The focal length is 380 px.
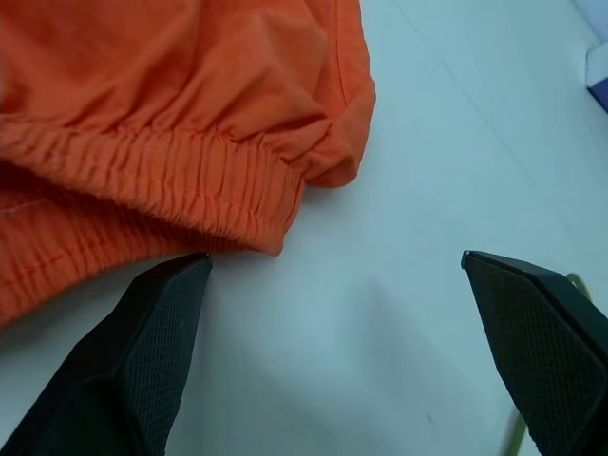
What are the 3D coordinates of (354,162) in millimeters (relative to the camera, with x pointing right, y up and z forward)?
(18, 20, 118)

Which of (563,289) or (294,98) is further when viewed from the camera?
(294,98)

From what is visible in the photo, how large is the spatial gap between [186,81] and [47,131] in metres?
0.035

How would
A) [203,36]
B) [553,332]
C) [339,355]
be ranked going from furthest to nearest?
[339,355], [203,36], [553,332]

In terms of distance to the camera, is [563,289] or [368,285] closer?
[563,289]

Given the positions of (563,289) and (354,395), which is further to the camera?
(354,395)

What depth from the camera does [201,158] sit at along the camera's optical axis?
0.083 m

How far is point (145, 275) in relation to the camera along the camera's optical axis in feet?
0.244

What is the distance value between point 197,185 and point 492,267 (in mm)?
70

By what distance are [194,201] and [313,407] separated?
0.073 meters

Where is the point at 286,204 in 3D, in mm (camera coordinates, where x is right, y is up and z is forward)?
(-3, 6, 102)

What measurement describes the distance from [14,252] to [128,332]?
1.16 inches

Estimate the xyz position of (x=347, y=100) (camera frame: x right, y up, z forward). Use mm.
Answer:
(17, 45, 132)

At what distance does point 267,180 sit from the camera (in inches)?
3.87

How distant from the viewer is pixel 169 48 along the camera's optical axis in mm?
83

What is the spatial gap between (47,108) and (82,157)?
0.043 ft

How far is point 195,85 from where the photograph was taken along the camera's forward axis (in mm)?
86

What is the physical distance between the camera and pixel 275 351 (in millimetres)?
112

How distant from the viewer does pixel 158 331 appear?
67 mm

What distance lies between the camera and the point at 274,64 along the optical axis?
93 millimetres

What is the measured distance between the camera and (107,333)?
0.203 feet

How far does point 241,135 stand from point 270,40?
0.028 m

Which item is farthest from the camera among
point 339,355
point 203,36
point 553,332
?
point 339,355
